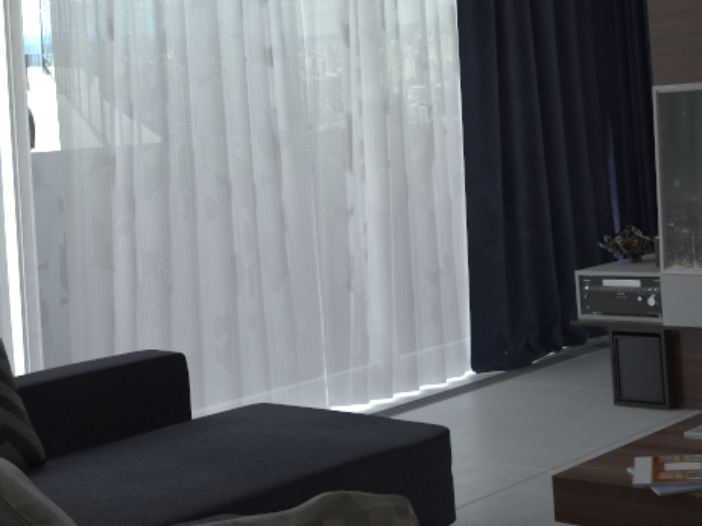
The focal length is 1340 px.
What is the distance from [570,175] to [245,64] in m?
2.12

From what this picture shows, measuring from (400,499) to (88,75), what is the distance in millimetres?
3077

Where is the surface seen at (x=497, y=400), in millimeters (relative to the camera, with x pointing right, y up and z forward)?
(590, -547, 5468)

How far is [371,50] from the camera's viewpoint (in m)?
5.54

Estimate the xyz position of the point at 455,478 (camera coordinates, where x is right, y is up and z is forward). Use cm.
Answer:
(34, -68, 438)

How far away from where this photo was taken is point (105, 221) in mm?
4642

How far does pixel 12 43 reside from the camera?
455cm

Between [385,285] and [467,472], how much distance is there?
1.33 metres

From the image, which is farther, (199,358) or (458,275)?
(458,275)

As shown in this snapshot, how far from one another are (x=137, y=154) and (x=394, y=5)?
4.64 ft

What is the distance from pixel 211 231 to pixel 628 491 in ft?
8.17

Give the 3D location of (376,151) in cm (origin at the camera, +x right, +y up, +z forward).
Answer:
(10, 46, 558)

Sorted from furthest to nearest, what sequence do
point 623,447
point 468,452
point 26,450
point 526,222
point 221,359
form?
point 526,222
point 221,359
point 468,452
point 26,450
point 623,447

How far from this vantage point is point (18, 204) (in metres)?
4.60

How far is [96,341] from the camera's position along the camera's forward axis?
15.3ft

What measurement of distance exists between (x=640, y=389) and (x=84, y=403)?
7.06 ft

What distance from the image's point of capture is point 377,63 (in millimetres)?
5540

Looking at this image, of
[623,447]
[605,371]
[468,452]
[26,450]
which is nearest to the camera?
[623,447]

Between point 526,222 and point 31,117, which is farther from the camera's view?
point 526,222

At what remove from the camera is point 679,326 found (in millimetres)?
4910

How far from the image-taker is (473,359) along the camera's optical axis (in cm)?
608

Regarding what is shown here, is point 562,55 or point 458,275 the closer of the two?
point 458,275

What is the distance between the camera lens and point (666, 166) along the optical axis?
4898mm
